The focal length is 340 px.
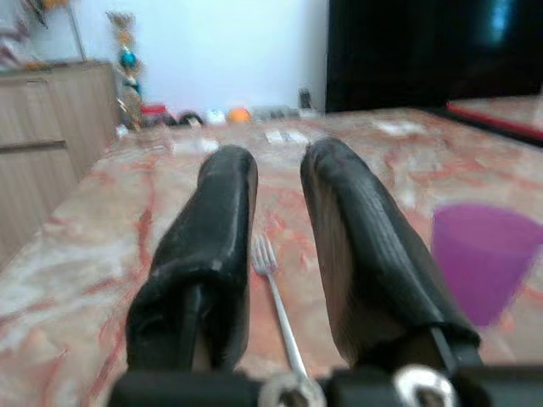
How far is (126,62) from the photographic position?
4.175 feet

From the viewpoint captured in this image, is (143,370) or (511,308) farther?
(511,308)

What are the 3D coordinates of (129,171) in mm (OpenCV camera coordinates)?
(-275, -56, 659)

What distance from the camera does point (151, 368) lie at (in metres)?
0.06

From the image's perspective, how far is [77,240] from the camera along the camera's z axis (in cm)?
41.6

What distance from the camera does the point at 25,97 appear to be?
33.84 inches

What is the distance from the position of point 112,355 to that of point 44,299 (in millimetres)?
114

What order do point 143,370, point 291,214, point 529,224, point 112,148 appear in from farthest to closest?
point 112,148 → point 291,214 → point 529,224 → point 143,370

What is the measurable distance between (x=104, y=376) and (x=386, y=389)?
0.801ft

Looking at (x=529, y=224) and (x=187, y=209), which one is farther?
(x=529, y=224)

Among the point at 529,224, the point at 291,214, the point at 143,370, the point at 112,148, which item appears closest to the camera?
the point at 143,370

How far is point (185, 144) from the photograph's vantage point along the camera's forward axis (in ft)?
2.73

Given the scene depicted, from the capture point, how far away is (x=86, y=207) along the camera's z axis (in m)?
0.51

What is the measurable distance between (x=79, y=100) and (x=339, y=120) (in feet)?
2.56

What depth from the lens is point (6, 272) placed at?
358 millimetres

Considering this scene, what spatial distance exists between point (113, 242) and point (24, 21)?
1120 millimetres

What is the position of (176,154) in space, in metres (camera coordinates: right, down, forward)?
(-0.207, -0.101, 0.745)

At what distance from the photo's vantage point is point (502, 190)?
0.50 m

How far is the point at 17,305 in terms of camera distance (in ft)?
1.01

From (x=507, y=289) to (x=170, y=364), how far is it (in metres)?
0.25

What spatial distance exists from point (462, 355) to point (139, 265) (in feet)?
1.14

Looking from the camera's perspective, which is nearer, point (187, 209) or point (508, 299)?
point (187, 209)

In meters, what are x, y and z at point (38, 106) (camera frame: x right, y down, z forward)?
(-0.602, -0.245, 0.873)
